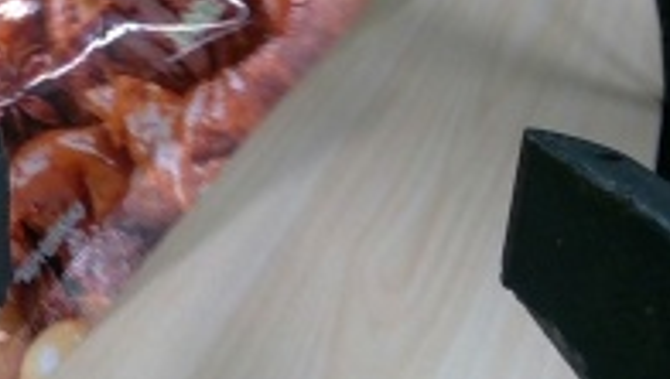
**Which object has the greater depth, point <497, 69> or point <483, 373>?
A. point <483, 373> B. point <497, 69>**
B

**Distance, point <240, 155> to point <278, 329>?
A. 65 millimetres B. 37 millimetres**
A

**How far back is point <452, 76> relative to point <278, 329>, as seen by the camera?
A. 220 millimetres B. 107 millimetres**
B

